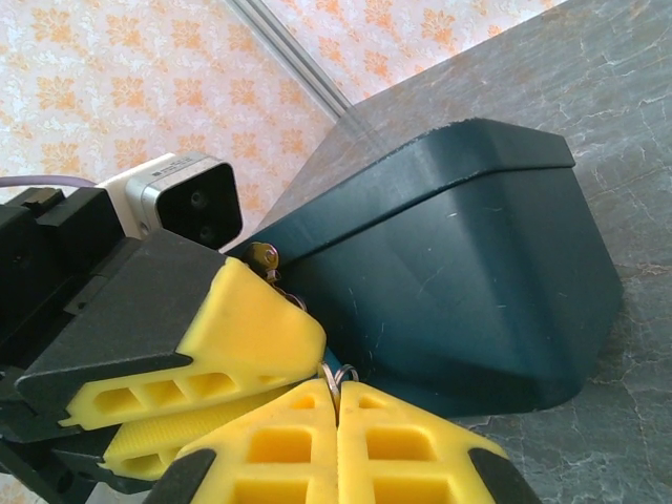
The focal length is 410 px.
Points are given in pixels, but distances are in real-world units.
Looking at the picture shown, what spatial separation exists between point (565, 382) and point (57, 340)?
0.406 feet

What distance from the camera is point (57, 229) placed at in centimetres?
11.7

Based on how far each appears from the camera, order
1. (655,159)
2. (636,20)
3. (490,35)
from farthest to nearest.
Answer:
(490,35) → (636,20) → (655,159)

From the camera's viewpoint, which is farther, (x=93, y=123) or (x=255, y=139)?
(x=255, y=139)

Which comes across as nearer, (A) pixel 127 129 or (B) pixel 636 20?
(B) pixel 636 20

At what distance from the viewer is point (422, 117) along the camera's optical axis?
1.598ft

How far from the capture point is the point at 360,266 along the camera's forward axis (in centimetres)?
12.2

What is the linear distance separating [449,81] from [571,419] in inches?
17.15

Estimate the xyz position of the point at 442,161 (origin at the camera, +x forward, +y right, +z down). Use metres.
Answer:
(0.098, 0.024, -0.021)

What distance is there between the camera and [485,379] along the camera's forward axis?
10.6cm

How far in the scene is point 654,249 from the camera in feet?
0.615

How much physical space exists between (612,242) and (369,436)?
193 mm

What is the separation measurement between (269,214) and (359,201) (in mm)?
594

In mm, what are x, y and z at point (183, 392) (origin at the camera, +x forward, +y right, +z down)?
(103, -39, 36)

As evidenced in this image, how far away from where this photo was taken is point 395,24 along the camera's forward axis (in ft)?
1.956

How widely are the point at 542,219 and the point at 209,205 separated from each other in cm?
13.6

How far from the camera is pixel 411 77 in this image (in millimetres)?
645

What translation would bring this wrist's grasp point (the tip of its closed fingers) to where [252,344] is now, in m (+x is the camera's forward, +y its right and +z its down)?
(0.011, -0.023, -0.011)

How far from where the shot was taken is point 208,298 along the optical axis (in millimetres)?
108

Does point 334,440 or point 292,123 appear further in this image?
point 292,123

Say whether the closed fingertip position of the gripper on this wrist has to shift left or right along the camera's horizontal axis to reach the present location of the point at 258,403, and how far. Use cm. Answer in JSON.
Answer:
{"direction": "left", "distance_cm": 2.3}

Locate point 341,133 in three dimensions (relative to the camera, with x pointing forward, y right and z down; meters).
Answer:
(0.691, 0.002, -0.193)

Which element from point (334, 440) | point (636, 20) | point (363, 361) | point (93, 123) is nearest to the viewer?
point (334, 440)

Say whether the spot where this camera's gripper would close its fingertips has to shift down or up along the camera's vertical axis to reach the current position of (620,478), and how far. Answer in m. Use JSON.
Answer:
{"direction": "down", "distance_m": 0.046}

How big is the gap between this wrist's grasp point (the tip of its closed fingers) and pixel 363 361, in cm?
4.0

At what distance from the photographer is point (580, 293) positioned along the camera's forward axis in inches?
4.74
